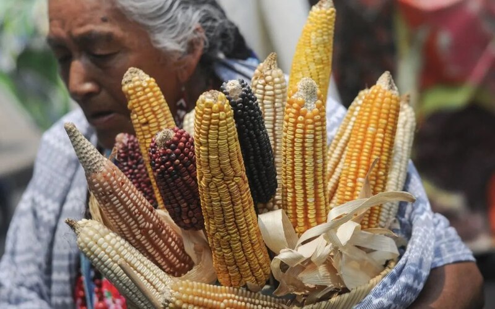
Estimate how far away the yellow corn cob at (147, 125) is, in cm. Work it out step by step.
Edge pixels: (123, 75), (164, 208)
Physical size ~ 14.2 cm
Size in the image = sqrt((164 - 123)**2 + (208 - 75)**2) = 139 px
Focal length ~ 1160 px
Depth = focal length * physical size / size in the image = 1160 * 14.2 / 139 = 118.5 cm
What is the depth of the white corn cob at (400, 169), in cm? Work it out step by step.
Edge pixels: (409, 95), (385, 228)
Physical size ~ 14.4 cm
Size in the image = sqrt((409 - 385)**2 + (228 - 95)**2) = 135 px
Depth = focal length * physical size / size in the image = 1160 * 14.4 / 135 = 123.7 cm
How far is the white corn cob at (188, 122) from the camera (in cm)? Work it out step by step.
Edge pixels: (193, 109), (192, 136)
Physical size ~ 2.9 cm
Size in the image = sqrt((193 - 192)**2 + (136 - 109)**2) = 27 px
Depth = focal length * physical size / size in the image = 1160 * 2.9 / 27 = 124.6 cm
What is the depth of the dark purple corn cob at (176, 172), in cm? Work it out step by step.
Edge pixels: (169, 128), (182, 228)
Physical size ~ 9.6 cm
Size in the image = sqrt((182 - 169)**2 + (228 - 128)**2) = 101 px
Depth = focal length * physical size / size in the image = 1160 * 9.6 / 101 = 110.3 cm
